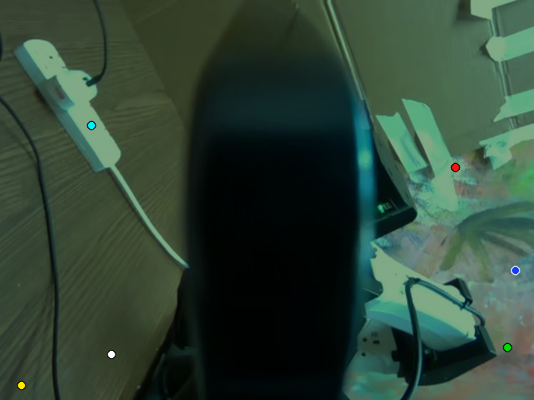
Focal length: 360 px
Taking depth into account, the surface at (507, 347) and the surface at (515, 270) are 30.7 centimeters apart.
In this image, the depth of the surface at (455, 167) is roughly 93.2 centimeters.
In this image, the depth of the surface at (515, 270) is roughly 104.9 centimeters.
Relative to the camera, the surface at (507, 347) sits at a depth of 116.9 centimeters.
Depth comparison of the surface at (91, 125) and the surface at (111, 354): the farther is the surface at (91, 125).
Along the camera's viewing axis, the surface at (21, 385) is 38.0 centimeters out.
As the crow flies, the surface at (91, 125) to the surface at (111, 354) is 34.7 centimeters.
